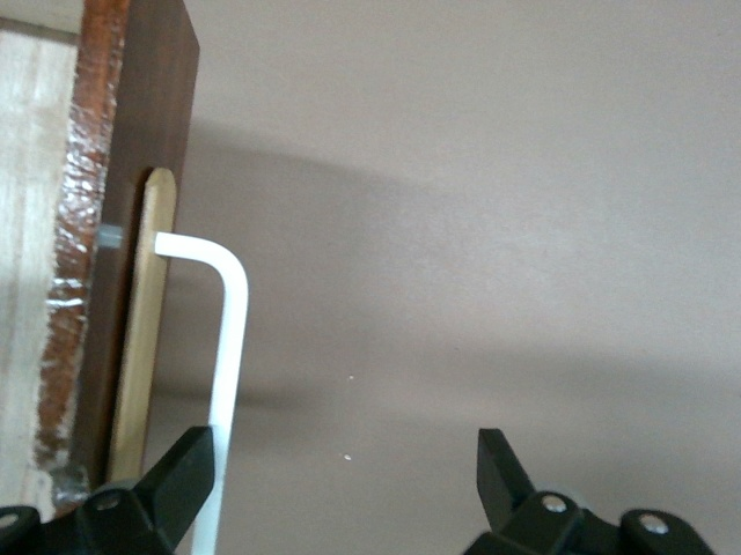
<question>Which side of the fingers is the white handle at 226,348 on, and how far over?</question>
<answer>Looks like 3.8 cm to the left.</answer>
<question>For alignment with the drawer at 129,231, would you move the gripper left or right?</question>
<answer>Left.</answer>
